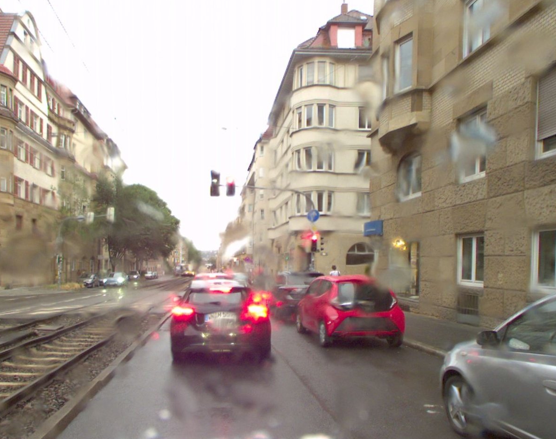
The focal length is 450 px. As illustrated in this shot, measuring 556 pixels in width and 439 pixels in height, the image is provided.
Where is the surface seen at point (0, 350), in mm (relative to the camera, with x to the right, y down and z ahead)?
(-5657, 2601, 8234)

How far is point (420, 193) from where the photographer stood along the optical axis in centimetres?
1614

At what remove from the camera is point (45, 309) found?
1592 cm

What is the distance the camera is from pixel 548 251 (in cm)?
1088

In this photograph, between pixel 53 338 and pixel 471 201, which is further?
pixel 471 201

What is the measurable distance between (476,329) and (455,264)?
32.6 ft

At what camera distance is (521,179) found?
11.0m

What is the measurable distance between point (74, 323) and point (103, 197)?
1743 inches

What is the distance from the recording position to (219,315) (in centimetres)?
748

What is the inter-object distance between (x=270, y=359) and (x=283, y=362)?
303 millimetres

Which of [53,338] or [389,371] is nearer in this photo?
[389,371]

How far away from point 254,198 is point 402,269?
44729 mm

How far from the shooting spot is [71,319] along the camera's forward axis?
571 inches

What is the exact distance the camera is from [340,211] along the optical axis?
117ft

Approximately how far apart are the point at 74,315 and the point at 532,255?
44.5 feet

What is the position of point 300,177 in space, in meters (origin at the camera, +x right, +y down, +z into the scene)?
(1.40, -3.06, 35.58)

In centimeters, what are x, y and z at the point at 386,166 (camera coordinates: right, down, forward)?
(401, -195, 1884)

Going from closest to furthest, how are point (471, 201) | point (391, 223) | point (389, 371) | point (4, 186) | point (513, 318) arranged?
point (513, 318) < point (389, 371) < point (471, 201) < point (391, 223) < point (4, 186)

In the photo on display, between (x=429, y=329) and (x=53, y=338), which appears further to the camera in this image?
(x=429, y=329)

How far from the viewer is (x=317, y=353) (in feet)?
28.1

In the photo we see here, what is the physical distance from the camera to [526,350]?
3659 mm

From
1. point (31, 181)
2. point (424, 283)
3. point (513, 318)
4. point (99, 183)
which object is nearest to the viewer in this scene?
point (513, 318)

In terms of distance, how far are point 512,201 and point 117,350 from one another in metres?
9.22
